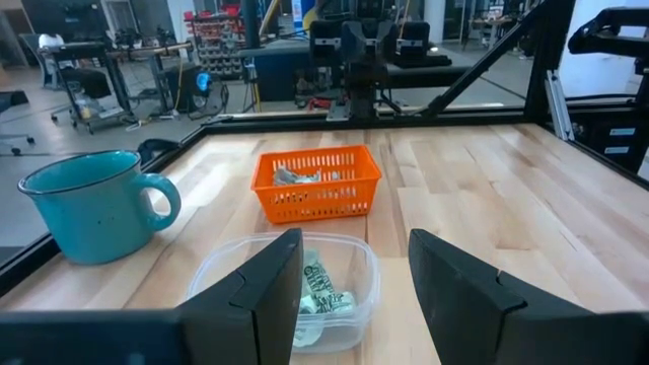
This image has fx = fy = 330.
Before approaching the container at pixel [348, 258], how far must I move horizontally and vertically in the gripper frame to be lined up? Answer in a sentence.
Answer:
Aligning the claw with the container at pixel [348, 258] in the end effector's frame takes 10 mm to the right and 123 mm down.
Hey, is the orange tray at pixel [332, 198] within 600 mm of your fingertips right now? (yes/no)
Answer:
yes
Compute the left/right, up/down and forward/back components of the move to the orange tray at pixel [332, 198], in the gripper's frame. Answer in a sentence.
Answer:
The fingertips will meet the orange tray at pixel [332, 198] after a gripper-frame move of 5 mm to the left, 93 mm down and 269 mm forward.
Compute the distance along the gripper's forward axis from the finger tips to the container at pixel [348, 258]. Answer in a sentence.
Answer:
In the pointing direction, the distance still to close between the jaws and the container at pixel [348, 258] is 186 mm.
